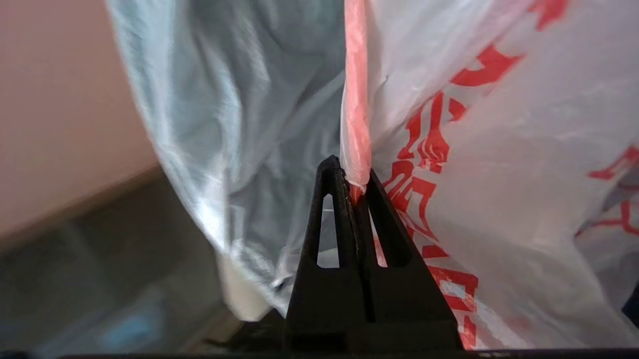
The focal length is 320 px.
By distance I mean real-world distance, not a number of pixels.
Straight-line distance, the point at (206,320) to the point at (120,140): 76 cm.
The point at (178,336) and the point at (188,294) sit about 17 cm from each other.
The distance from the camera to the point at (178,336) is 98 cm.
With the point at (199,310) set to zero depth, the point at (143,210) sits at -32 cm.
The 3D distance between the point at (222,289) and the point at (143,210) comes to 47 cm.
